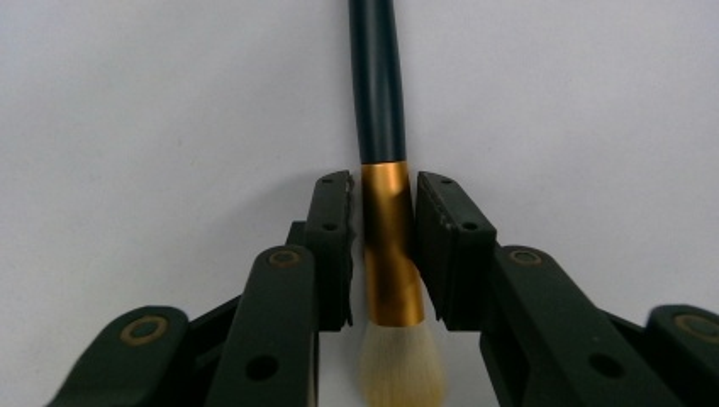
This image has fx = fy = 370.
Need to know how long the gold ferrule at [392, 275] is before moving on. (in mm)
I'd guess 42 millimetres.
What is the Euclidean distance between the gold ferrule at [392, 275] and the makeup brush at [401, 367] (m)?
Roughly 0.024 metres.
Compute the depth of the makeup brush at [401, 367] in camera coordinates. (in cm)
Somewhere near 9.4 centimetres.
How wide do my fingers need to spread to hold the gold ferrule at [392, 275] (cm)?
1.2 centimetres or so.
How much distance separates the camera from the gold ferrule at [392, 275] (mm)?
About 93 millimetres from the camera.
